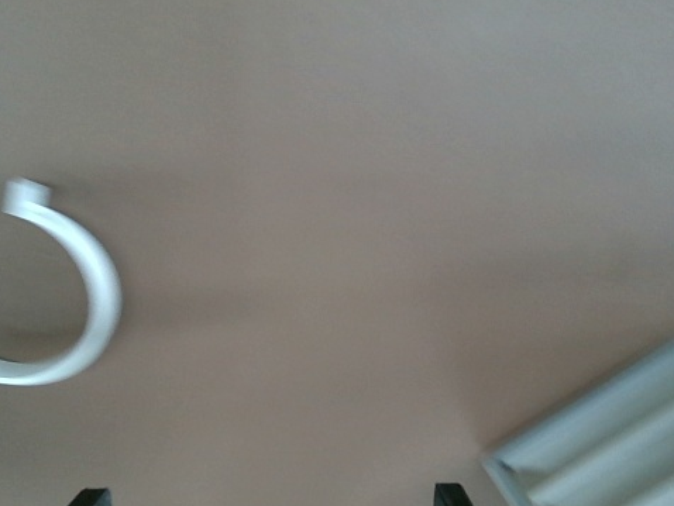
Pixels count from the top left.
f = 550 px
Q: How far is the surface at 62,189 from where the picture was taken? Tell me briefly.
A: The depth of the surface at 62,189 is 43.6 centimeters.
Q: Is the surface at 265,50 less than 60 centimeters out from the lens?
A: yes
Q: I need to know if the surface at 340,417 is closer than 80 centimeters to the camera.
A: yes
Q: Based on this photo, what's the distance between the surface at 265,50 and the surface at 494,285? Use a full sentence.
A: Measured point to point, the surface at 265,50 and the surface at 494,285 are 29.0 centimeters apart.
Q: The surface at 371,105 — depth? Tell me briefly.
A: The scene depth at the surface at 371,105 is 45.4 centimeters.
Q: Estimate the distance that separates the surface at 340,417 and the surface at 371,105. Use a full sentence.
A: Going straight from the surface at 340,417 to the surface at 371,105 covers 29.9 centimeters.
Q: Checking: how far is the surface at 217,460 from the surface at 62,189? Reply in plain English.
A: Straight-line distance, the surface at 217,460 to the surface at 62,189: 29.7 centimeters.
